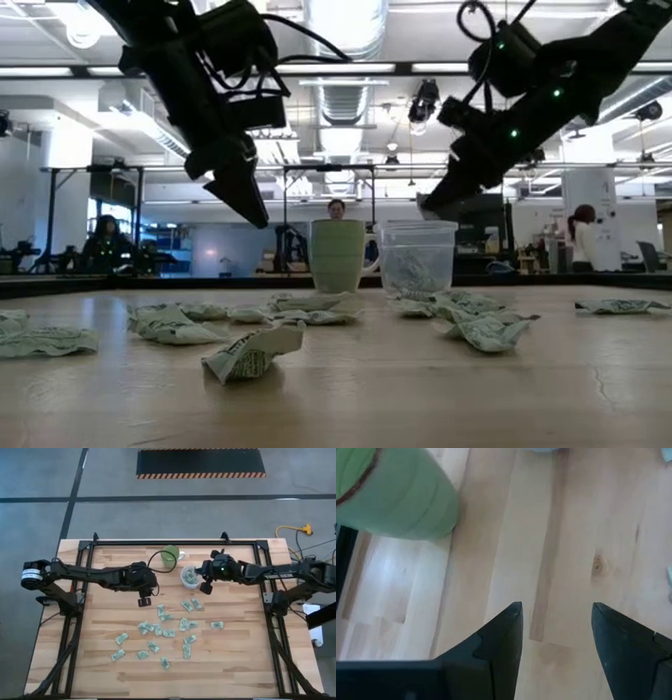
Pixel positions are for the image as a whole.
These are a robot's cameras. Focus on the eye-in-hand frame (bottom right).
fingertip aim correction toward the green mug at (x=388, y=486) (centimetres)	left 10.5, up 5.6
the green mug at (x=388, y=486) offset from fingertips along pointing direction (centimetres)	6.2
